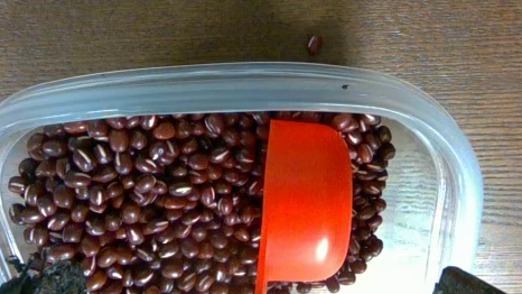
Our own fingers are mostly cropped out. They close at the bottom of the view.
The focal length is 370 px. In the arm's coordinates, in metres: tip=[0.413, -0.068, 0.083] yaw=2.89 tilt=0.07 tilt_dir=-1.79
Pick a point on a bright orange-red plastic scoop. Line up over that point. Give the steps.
Bright orange-red plastic scoop: at (308, 172)
Spot straight below the gripper: (264, 239)
Offset right in the picture ~ 0.014 m
Offset up in the picture ~ 0.019 m
Picture right, in the arm's axes = (cos(yaw), sin(yaw)) = (cos(2.89), sin(2.89)) = (-0.969, 0.249)
Picture up, in the arm's axes = (-sin(yaw), cos(yaw)) = (-0.249, -0.969)
Move = offset right * picture right + offset up * picture up = 0.014 * (-0.969, 0.249) + 0.019 * (-0.249, -0.969) = (-0.018, -0.015) m
Target = tip + move = (0.413, -0.068) + (-0.018, -0.015) = (0.395, -0.083) m
Distance to move = sqrt((-0.018)**2 + (-0.015)**2) = 0.023 m
Already lined up (within 0.02 m)? 0.023 >= 0.02, so no
